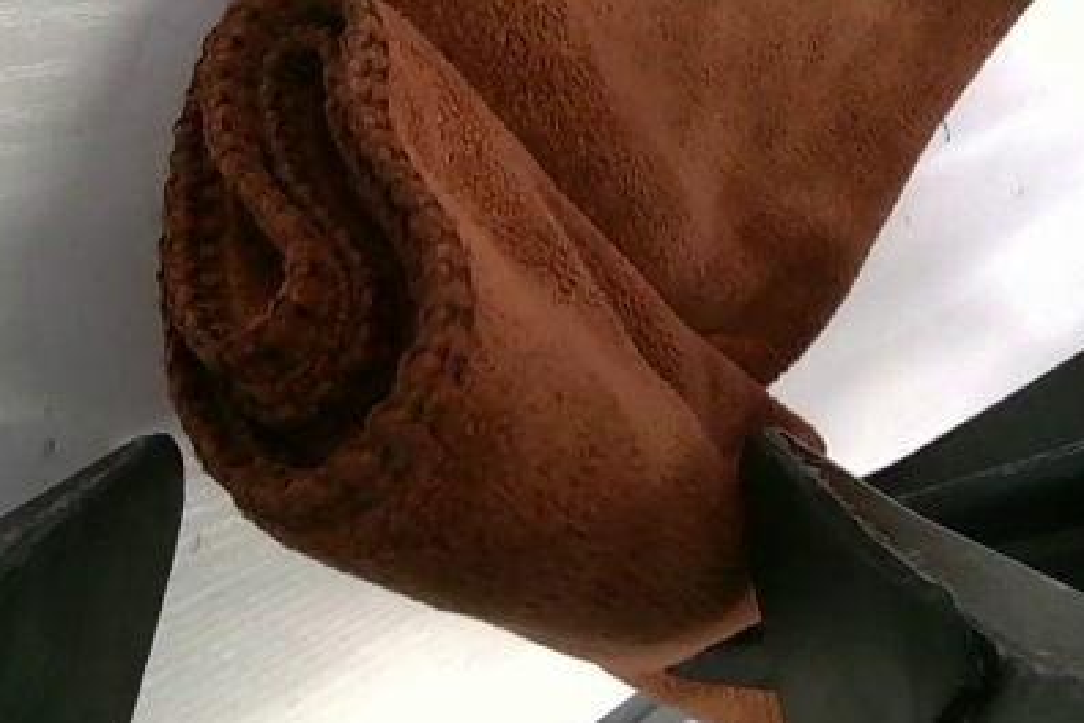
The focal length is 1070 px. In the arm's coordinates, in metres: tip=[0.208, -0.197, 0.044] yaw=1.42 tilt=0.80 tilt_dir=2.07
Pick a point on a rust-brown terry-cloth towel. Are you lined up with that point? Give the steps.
Rust-brown terry-cloth towel: pixel (562, 116)
Going straight down, the gripper lands at: (462, 445)
Gap right in the image ≈ 0.033 m
Gap up in the image ≈ 0.038 m
Image right, in the arm's axes = (cos(yaw), sin(yaw)) = (cos(1.42), sin(1.42)) = (0.150, 0.989)
Image up, in the arm's axes = (-sin(yaw), cos(yaw)) = (-0.989, 0.150)
Move = gap right · image right + gap up · image up = 0.033 · (0.150, 0.989) + 0.038 · (-0.989, 0.150) = (-0.033, 0.038) m
New position = tip + move = (0.208, -0.197) + (-0.033, 0.038) = (0.175, -0.159) m
Distance to move = √((-0.033)² + 0.038²) = 0.050 m
Lined up (within 0.02 m)? 0.050 ≥ 0.02, so no
